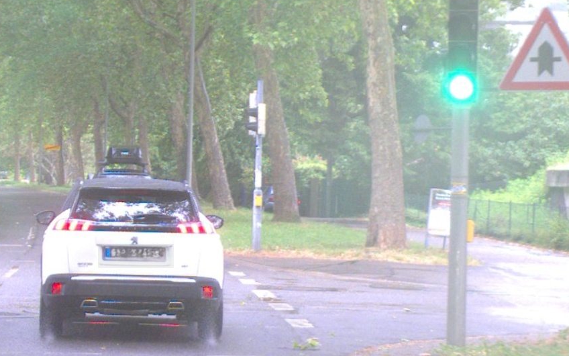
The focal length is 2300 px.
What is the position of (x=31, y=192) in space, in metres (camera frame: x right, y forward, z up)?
(-2.33, 21.13, -0.13)

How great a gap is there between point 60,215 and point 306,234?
25897mm

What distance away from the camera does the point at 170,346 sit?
2127cm

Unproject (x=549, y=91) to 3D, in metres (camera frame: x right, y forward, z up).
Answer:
(2.30, 20.03, 0.75)

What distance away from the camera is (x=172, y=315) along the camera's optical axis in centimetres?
2167

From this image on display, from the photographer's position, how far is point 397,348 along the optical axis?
2227 cm

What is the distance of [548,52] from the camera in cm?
2003

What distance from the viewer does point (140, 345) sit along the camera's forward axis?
2122 cm

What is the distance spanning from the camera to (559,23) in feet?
65.6

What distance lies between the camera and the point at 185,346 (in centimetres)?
2122

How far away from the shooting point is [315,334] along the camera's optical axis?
2318 centimetres

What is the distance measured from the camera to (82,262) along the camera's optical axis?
21206mm

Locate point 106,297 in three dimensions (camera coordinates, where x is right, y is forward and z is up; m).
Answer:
(-1.63, 21.00, -1.08)
